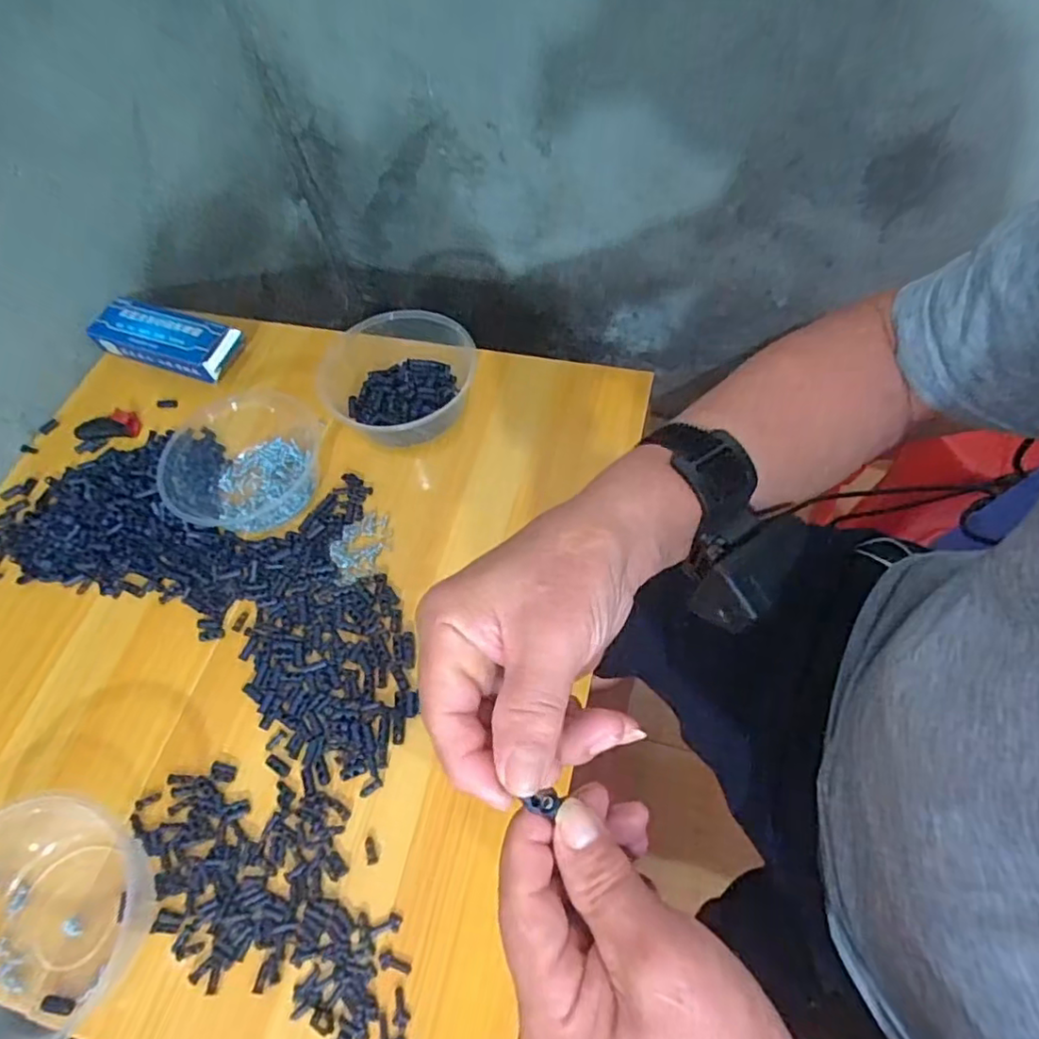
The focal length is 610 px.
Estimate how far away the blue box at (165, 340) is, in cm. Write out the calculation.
Opposite edges: (95, 318), (233, 359)
True size ≈ 15.0 cm
Size in pixels = √((233 − 95)² + (359 − 318)²) = 144 px
Depth = focal length × true size ÷ size in pixels = 610 × 15.0 ÷ 144 = 63.5 cm
